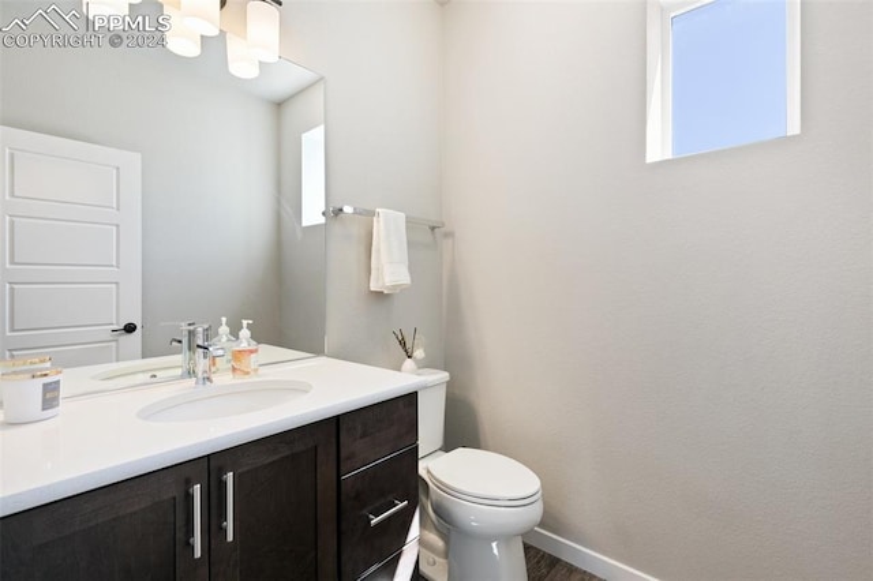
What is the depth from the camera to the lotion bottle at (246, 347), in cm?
125.2
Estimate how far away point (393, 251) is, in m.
1.688
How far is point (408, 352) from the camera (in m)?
1.854
